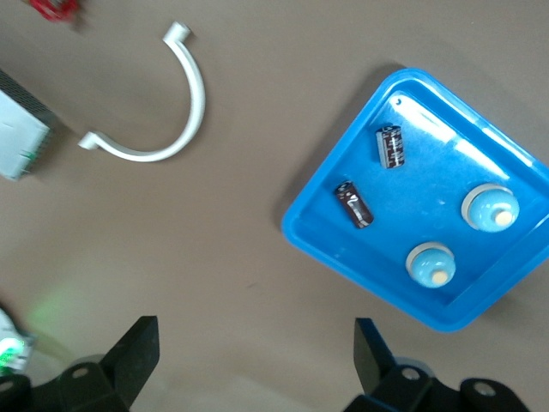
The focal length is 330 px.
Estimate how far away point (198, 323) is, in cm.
56.3
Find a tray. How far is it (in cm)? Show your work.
Position in the image: (456, 152)
Endpoints: (374, 292), (495, 127)
Size in the image = sqrt((495 - 374)**2 + (292 - 127)**2) = 205 px
True size ~ 26.1 cm
Depth = focal length * true size / size in the image = 330 * 26.1 / 205 = 42.0 cm
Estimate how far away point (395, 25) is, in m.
0.375
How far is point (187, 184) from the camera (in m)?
0.463
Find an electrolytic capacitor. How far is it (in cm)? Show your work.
Position in the image: (347, 195)
Endpoints: (340, 184), (367, 225)
Size in the image = sqrt((367 - 340)**2 + (225 - 184)**2) = 49 px
True size ~ 6.5 cm
Depth = focal length * true size / size in the image = 330 * 6.5 / 49 = 43.8 cm
